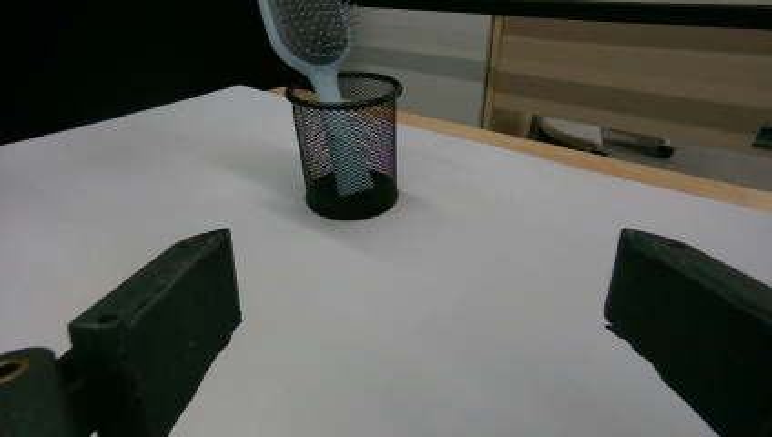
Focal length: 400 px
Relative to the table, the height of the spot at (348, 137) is 72 mm.
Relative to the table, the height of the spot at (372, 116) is 86 mm.
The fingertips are 112 mm off the table.
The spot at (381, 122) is 79 mm above the table.
